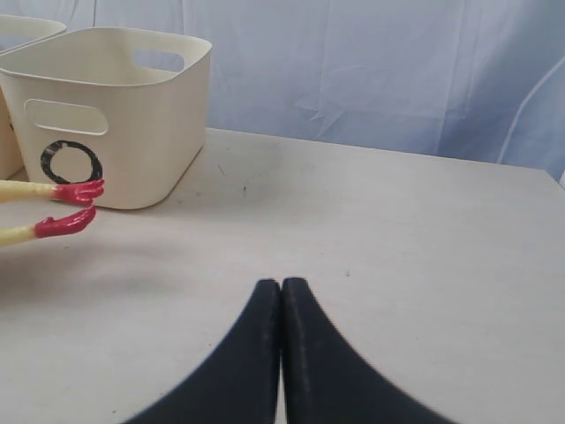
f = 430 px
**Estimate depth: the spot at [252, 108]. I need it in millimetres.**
812

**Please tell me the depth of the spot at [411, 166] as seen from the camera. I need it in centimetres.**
64.6

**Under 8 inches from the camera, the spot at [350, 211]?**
no

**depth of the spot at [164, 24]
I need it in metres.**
0.768

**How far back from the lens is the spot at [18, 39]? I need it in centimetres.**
65.0

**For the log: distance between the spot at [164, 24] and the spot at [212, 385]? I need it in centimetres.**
79.5

